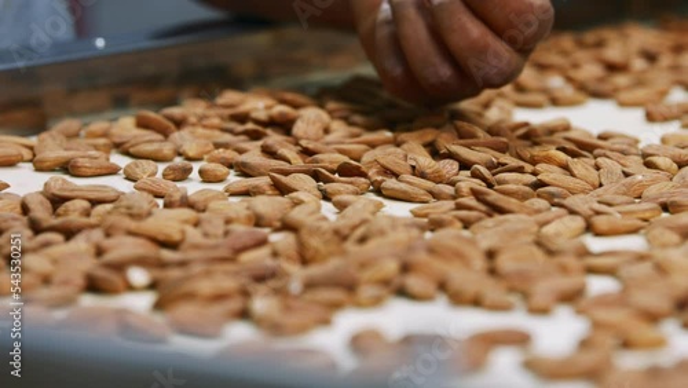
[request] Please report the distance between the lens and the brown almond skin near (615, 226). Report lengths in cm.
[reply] 56.1 cm
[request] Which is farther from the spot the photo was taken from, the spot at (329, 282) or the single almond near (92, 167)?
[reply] the single almond near (92, 167)
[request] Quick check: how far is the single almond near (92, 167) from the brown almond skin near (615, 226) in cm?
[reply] 22.6 cm
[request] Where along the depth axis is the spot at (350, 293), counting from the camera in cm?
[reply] 50.2 cm
